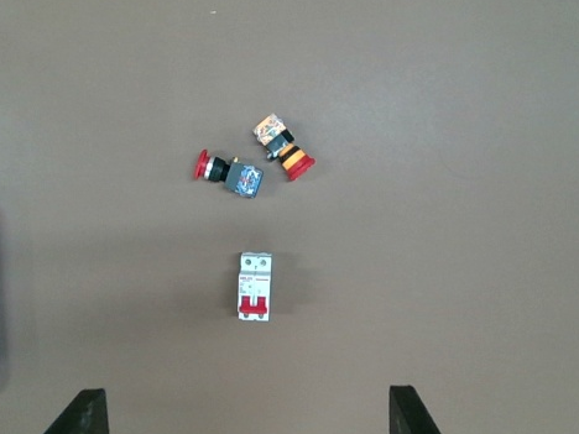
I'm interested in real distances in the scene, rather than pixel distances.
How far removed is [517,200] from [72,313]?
0.578 metres

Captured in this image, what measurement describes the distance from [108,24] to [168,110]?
12.4cm

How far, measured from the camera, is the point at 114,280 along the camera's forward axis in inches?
23.51

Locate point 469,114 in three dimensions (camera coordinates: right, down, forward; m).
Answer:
(0.218, -0.124, 0.585)

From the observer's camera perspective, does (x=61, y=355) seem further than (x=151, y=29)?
Yes

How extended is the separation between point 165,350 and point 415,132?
0.416 m

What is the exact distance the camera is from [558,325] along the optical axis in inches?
24.20

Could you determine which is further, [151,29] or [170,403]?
[170,403]

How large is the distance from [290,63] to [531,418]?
55.2 cm

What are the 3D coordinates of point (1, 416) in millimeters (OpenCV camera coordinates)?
(-379, 263, 614)

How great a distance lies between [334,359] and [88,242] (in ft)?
1.130

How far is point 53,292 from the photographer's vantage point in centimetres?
59.8

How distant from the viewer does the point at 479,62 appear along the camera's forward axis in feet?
1.898

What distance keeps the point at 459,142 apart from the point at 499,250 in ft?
0.474

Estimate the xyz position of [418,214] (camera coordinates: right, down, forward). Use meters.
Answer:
(0.160, -0.003, 0.597)

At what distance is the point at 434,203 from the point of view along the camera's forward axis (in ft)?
1.955

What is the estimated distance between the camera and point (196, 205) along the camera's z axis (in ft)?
1.934

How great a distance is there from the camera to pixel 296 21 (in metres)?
0.569

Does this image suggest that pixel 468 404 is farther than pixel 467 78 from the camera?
Yes

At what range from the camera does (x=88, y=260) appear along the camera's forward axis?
0.594 metres

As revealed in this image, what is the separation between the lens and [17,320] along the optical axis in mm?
601
